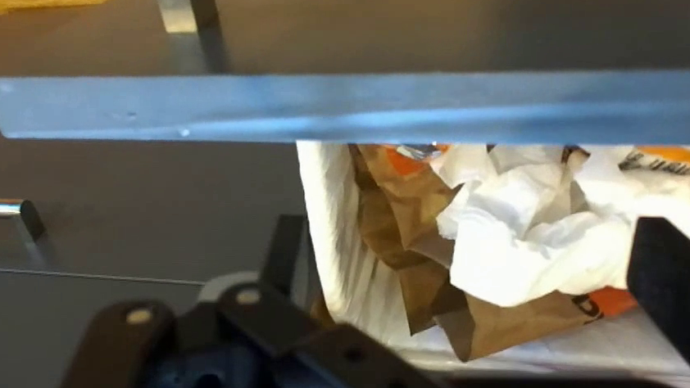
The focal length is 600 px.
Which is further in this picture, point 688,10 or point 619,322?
point 619,322

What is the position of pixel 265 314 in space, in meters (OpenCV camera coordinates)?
(-0.014, 0.022, 0.111)

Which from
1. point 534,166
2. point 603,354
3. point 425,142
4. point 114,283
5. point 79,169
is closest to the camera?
point 425,142

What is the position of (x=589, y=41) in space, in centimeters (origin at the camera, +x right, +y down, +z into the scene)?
(5.6, -3.5, 13.6)

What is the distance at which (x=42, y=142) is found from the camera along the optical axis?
0.637 meters

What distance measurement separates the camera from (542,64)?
129mm

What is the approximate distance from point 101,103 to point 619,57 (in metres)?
0.126

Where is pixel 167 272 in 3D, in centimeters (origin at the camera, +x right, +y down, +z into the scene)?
(-13.0, 5.8, 44.7)

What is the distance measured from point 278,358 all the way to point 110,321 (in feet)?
0.107

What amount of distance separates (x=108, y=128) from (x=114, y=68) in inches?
0.63

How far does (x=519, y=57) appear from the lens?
0.437ft

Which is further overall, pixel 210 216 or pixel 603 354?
pixel 210 216

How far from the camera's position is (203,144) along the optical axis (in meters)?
0.595

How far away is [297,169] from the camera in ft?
1.767

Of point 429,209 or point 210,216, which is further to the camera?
point 210,216

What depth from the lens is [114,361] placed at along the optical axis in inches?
3.84

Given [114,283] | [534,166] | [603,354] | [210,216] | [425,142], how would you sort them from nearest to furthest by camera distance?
[425,142] < [534,166] < [603,354] < [114,283] < [210,216]

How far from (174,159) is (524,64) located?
1.613 ft

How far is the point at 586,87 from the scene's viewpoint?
12.6cm

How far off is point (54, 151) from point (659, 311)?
605 millimetres

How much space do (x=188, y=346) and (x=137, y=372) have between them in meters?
0.017

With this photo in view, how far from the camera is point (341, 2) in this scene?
18.0cm

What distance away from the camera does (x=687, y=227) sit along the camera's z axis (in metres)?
0.340
